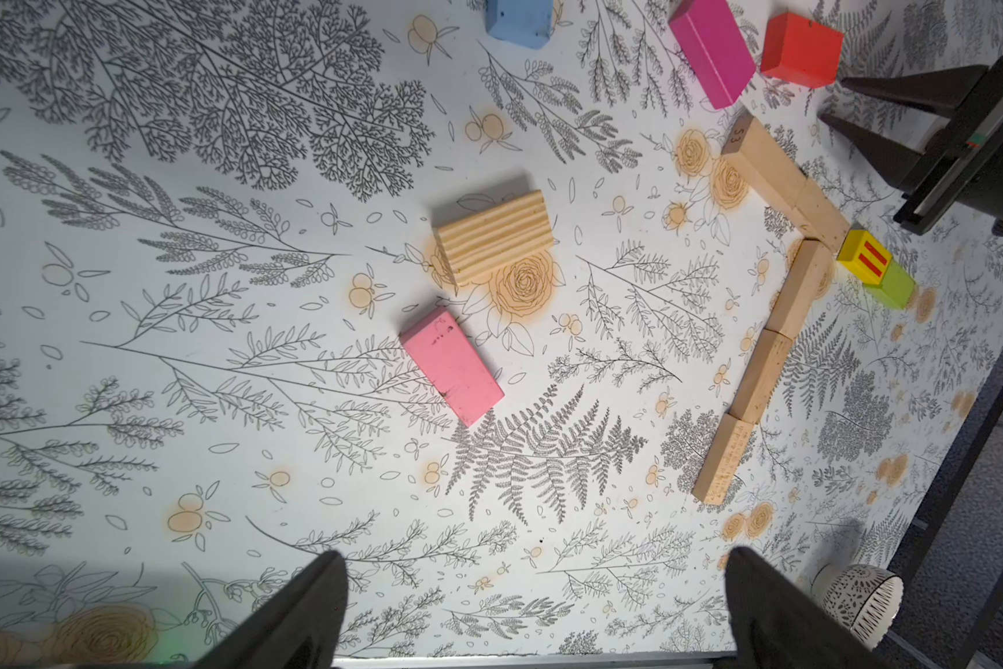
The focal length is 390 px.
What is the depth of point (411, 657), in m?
0.265
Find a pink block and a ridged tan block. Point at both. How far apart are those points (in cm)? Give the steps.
Pink block: pixel (438, 345), depth ≈ 20.4 cm
Ridged tan block: pixel (504, 232), depth ≈ 20.4 cm
Offset in the image plane ≈ 6.5 cm
Depth offset = 20.4 − 20.4 = 0.0 cm
Total distance = √(offset in the image plane² + depth offset²) = √(6.5² + 0.0²) = 6.5 cm
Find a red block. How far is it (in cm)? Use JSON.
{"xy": [800, 59], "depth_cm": 25.8}
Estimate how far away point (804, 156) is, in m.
0.303
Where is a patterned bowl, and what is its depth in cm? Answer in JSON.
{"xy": [862, 596], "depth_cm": 44.1}
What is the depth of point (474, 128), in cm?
19.9
